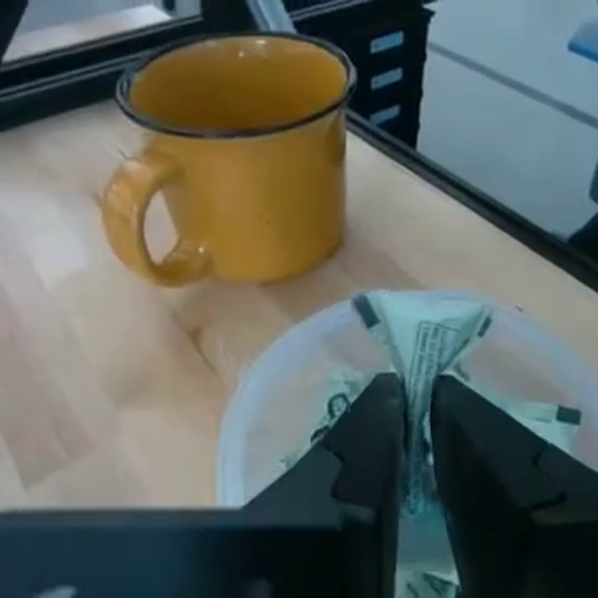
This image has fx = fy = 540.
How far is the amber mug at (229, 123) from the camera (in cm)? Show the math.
True size ≈ 12.8 cm
Edges: (218, 275), (236, 35)
Size in pixels = √((236 − 218)² + (275 − 35)²) = 241 px
Distance from the camera = focal length × true size ÷ size in pixels = 540 × 12.8 ÷ 241 = 28.7 cm
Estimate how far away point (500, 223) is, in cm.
33.1
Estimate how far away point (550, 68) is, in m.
2.18
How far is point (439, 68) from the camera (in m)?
2.19
